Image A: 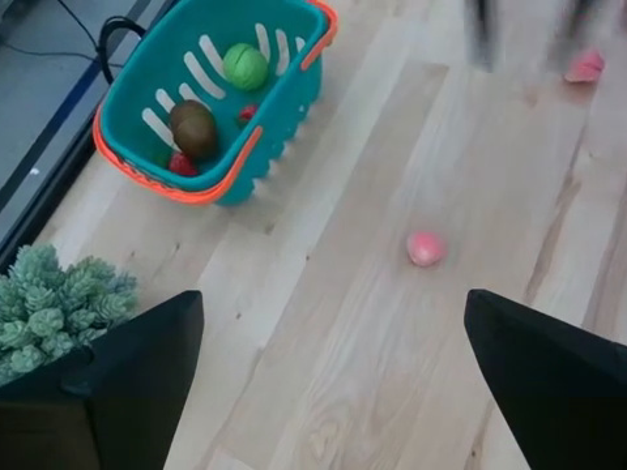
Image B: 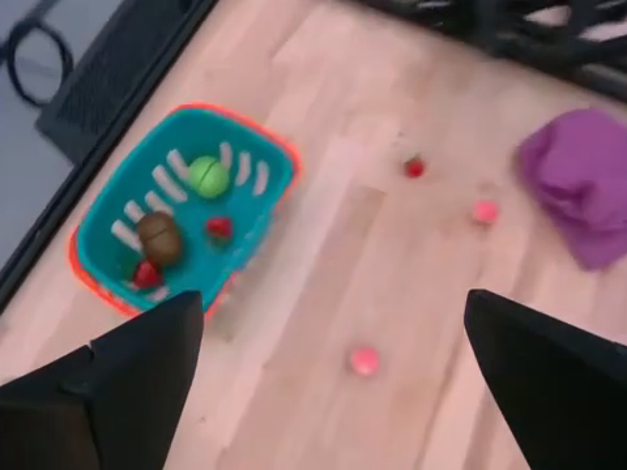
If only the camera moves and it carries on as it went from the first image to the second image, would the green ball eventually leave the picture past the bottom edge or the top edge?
The bottom edge.

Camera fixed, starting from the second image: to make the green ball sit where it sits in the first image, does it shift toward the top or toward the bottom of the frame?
Toward the top.

